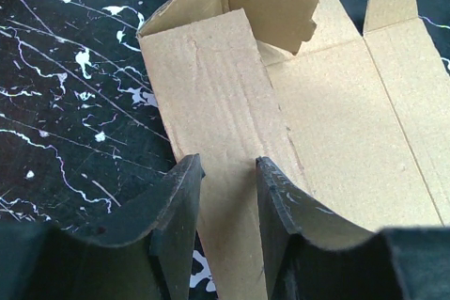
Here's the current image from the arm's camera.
The distance separating the cardboard at column 360, row 117 from the fingertips is 14.1 centimetres.
